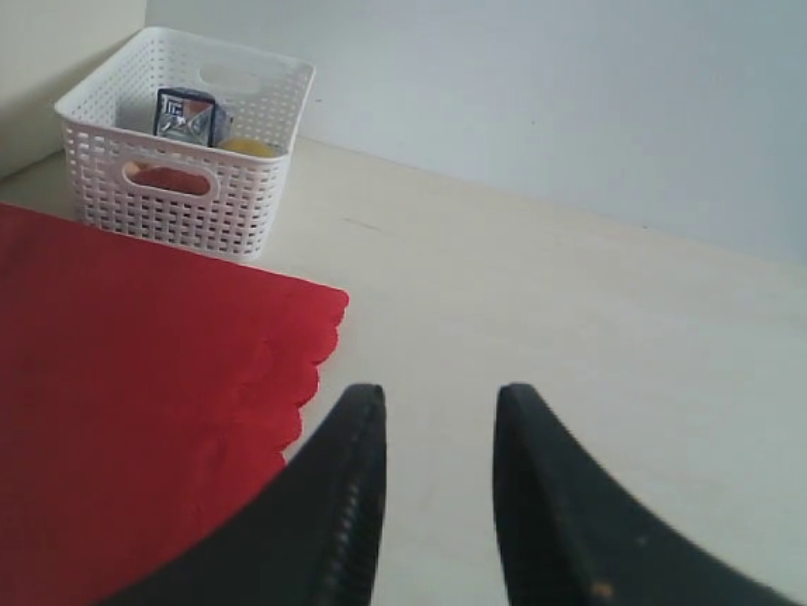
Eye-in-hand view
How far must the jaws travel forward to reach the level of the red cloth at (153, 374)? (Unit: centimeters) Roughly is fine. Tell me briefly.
Approximately 23 centimeters.
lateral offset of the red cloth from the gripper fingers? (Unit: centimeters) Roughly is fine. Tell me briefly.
About 15 centimeters left.
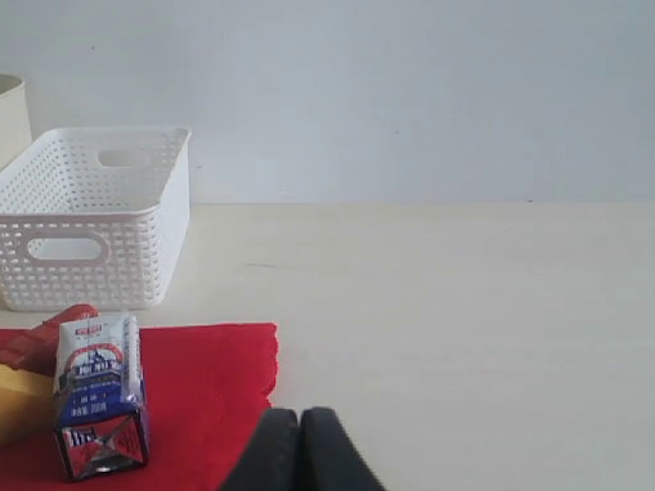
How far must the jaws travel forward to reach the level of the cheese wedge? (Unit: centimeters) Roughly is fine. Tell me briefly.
Approximately 23 centimeters.
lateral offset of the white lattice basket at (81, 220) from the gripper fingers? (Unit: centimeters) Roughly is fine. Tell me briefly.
About 16 centimeters left.
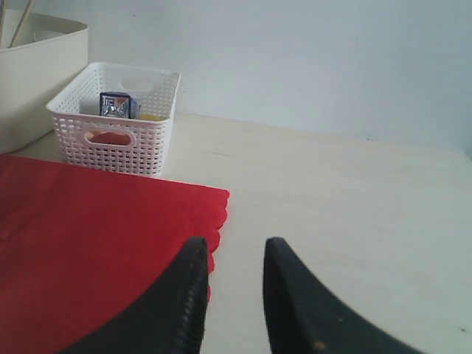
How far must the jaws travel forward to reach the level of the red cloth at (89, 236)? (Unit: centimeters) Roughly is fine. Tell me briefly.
Approximately 22 centimeters.
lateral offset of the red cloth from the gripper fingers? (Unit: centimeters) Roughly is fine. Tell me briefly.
About 15 centimeters left.
